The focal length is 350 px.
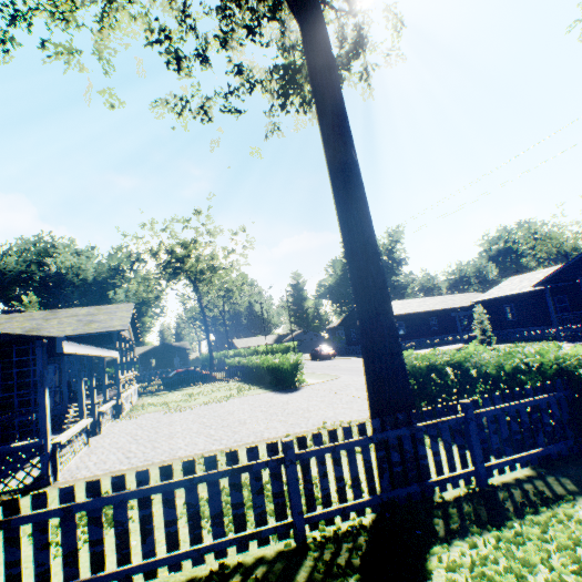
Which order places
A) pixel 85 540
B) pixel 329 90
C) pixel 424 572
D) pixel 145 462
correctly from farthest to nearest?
pixel 145 462
pixel 329 90
pixel 85 540
pixel 424 572

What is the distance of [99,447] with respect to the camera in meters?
11.5

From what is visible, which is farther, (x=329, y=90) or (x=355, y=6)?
(x=355, y=6)

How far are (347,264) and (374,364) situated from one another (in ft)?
5.83

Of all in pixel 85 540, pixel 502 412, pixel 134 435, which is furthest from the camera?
pixel 134 435

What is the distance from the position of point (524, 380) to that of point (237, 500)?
6.04m

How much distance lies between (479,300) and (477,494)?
125ft

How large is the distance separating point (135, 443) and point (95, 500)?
8413 millimetres

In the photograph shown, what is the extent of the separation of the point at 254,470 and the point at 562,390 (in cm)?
565

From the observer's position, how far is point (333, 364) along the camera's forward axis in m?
36.4

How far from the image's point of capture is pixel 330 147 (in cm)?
643

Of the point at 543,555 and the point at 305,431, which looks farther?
the point at 305,431

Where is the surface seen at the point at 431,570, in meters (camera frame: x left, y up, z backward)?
(-1.47, -2.96, -3.80)

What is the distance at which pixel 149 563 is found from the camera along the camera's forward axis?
395cm

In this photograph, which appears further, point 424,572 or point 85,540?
point 85,540

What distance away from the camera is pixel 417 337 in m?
46.5

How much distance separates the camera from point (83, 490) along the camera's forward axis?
7.42 metres

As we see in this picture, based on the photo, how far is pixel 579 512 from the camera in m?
4.54

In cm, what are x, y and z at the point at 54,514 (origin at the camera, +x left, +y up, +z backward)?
(265, -251, -373)

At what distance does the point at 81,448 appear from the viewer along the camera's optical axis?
1091 centimetres

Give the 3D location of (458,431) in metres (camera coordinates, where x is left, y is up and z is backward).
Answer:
(-2.60, -2.22, -5.70)

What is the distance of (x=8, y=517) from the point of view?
362cm

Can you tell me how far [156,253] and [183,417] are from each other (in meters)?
34.5
